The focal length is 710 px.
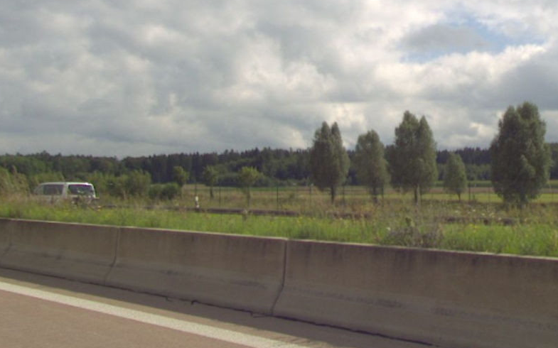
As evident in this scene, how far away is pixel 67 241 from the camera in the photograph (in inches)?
447

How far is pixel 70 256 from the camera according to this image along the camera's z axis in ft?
36.9

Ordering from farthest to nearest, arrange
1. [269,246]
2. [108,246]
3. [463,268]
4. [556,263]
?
[108,246] > [269,246] > [463,268] > [556,263]

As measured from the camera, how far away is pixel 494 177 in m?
76.9

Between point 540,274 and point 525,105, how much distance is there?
75.6 meters

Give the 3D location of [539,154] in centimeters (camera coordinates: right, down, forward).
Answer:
(2840, -206, 7490)

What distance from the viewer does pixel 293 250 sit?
7.72m

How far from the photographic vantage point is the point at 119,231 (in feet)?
33.9

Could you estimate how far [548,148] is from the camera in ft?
247

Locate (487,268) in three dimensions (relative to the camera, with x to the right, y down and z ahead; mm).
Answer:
(1804, 793, 5955)

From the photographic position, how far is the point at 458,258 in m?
6.12

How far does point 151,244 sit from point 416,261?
4.34m

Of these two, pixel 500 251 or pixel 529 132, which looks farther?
pixel 529 132

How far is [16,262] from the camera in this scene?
12320 mm

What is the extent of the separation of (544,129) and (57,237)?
7310cm

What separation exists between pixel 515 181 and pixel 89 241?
230 feet

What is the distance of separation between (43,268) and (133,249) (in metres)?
2.41

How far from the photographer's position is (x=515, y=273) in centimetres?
569

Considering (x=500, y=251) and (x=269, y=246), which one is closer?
(x=500, y=251)

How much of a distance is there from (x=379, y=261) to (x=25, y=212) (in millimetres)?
8630

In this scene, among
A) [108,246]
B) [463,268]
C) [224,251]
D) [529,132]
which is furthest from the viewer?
[529,132]

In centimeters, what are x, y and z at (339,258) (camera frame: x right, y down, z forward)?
(63, 84, 720)

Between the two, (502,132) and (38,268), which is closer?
(38,268)
